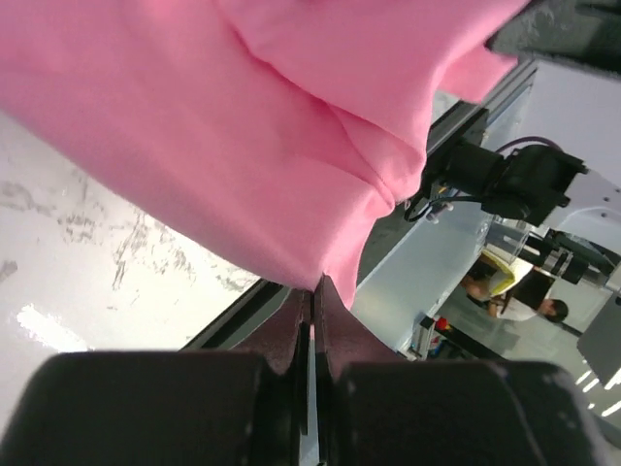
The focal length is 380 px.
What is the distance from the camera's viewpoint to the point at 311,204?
154 millimetres

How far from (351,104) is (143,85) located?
3.52 inches

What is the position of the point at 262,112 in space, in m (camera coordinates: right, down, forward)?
(-0.026, -0.059, 0.182)

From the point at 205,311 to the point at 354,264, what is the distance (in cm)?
16.9

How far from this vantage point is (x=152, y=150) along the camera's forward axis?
5.77 inches

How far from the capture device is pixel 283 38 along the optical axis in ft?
0.573

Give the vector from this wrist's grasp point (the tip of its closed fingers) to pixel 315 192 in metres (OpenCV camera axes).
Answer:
(0.002, -0.036, 0.008)

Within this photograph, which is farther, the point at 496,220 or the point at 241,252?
the point at 496,220

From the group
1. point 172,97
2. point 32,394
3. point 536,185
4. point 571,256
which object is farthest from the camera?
point 571,256

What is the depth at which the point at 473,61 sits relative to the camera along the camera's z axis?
181 mm

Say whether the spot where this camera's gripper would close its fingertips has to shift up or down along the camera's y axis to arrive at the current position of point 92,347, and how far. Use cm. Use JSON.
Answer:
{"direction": "down", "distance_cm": 4.9}

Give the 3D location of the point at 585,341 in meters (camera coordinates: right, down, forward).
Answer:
(0.751, 0.297, 1.047)

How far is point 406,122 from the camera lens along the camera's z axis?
0.527ft

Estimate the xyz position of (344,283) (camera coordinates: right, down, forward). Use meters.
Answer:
(0.012, 0.021, 0.159)

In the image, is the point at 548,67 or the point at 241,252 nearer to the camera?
the point at 241,252

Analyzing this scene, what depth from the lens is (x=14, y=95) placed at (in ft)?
0.453

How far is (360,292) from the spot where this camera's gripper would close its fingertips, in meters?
0.361

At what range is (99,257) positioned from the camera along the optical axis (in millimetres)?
203

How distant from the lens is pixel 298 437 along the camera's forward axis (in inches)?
2.52

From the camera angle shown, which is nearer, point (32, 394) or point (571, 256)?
point (32, 394)

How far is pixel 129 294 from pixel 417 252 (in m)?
0.477

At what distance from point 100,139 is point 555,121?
30.56 inches

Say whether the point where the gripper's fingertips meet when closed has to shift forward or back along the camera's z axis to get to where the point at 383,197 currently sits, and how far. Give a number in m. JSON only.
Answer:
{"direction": "forward", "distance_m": 0.020}

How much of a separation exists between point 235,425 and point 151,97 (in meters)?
0.163

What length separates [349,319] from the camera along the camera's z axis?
0.097 metres

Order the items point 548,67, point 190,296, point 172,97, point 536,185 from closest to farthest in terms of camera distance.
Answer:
1. point 172,97
2. point 190,296
3. point 536,185
4. point 548,67

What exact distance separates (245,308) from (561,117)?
67.5 centimetres
